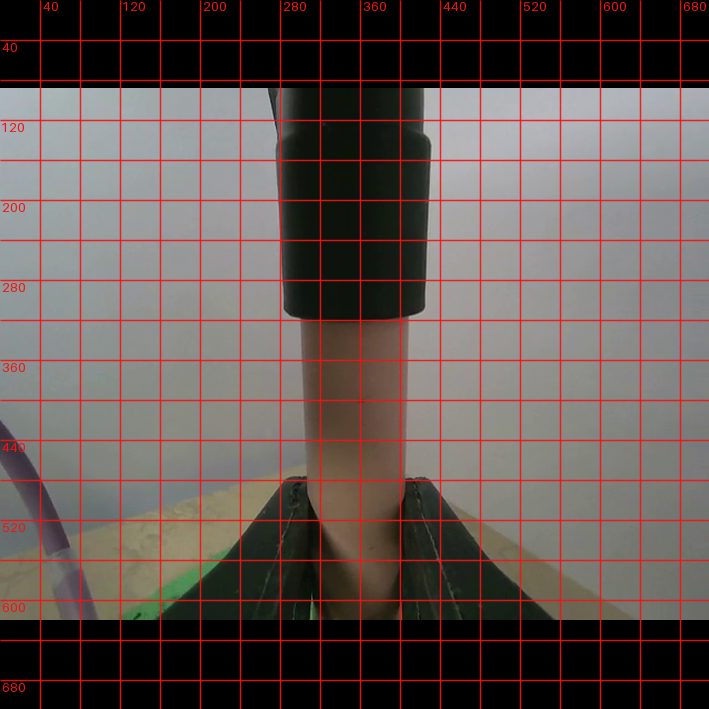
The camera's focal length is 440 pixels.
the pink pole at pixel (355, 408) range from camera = 2.8 inches
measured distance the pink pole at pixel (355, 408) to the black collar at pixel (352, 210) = 1.2 inches
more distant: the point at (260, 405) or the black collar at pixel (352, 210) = the point at (260, 405)
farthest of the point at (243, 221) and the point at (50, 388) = the point at (243, 221)
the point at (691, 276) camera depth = 15.9 inches
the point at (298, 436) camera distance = 34.2 inches
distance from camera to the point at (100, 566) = 22.0 inches
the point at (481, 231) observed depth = 23.2 inches
